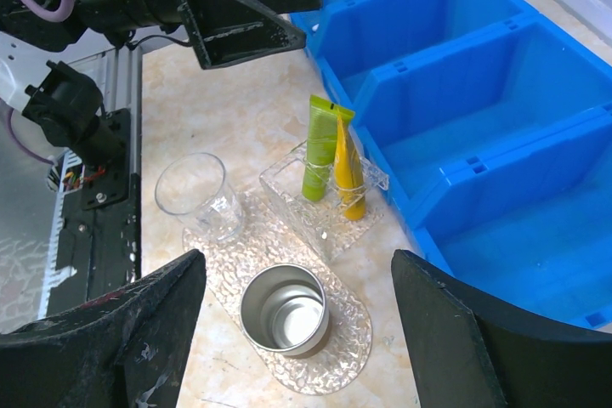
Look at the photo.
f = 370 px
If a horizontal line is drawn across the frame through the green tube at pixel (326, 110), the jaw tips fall below it.
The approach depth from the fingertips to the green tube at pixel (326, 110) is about 214 mm.
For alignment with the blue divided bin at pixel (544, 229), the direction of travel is right.
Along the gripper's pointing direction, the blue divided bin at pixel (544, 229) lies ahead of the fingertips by 154 mm.
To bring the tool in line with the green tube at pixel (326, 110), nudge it right.
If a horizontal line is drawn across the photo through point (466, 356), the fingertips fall above it.
